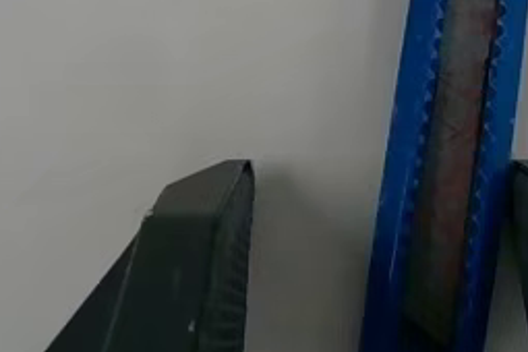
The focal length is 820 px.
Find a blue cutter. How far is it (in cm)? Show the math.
Location: (466, 79)
Endpoints: (401, 57), (520, 74)
Size in pixels = √((520 − 401)² + (74 − 57)²) = 120 px
Physical size ≈ 1.4 cm
Distance = focal length × physical size / size in pixels = 820 × 1.4 / 120 = 9.6 cm
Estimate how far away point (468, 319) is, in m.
0.094
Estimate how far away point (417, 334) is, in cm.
9.4
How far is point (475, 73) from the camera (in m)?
0.097
